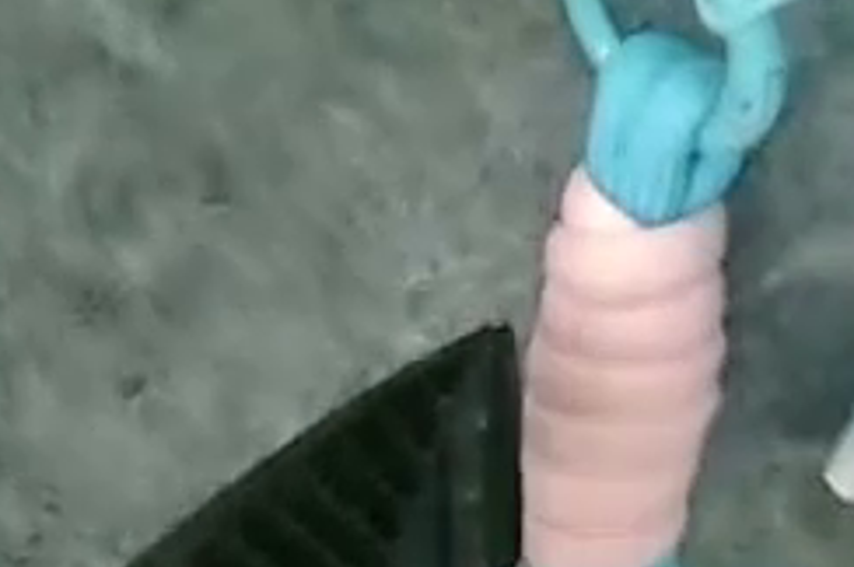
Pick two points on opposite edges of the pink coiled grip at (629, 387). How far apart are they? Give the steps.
Real span ≈ 1.6 cm
Edge pixels: (525, 370), (715, 402)
Span in the image = √((715 − 525)² + (402 − 370)²) = 193 px
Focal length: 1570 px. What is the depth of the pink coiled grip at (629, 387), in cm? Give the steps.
Depth = focal length × real span / span in the image = 1570 × 1.6 / 193 = 13.0 cm
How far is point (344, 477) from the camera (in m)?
0.112
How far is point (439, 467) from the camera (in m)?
0.117
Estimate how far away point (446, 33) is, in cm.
12.9
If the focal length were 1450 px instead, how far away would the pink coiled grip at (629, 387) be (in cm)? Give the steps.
Depth = focal length × real span / span in the image = 1450 × 1.6 / 193 = 12.0 cm
